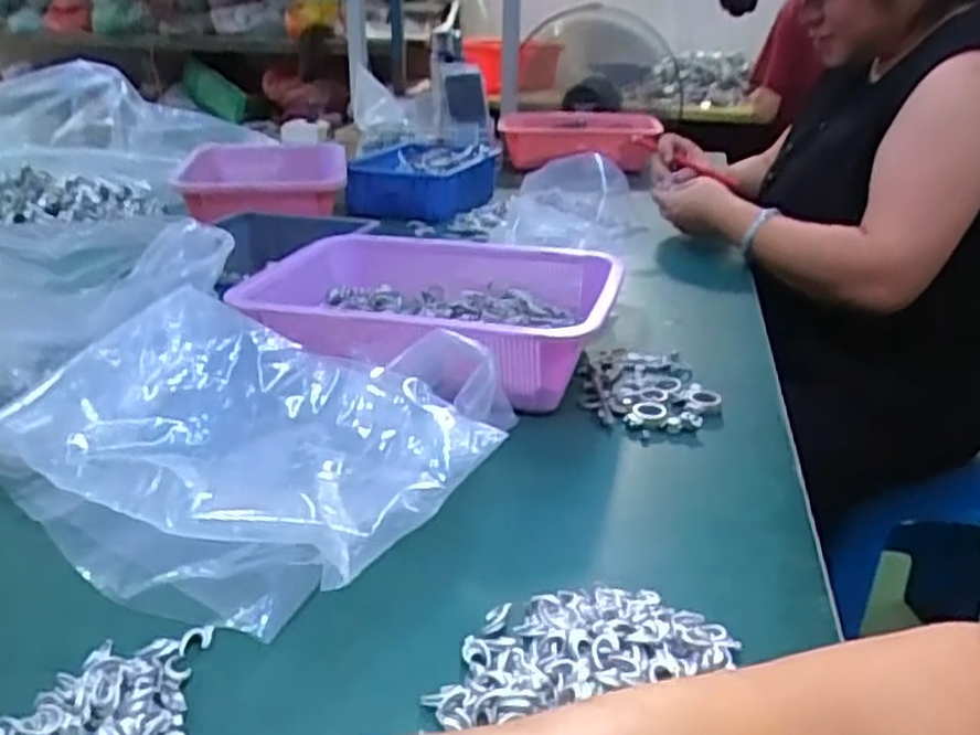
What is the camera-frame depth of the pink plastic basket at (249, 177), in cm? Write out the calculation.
Edge pixels: (173, 184), (346, 180)
Real size across the view ≈ 24.3 cm
Apparent size = sqrt((346 - 173)^2 + (184 - 180)^2) = 173 px
Focal length ≈ 830 px
Depth = focal length * real size / apparent size = 830 * 24.3 / 173 = 116.6 cm
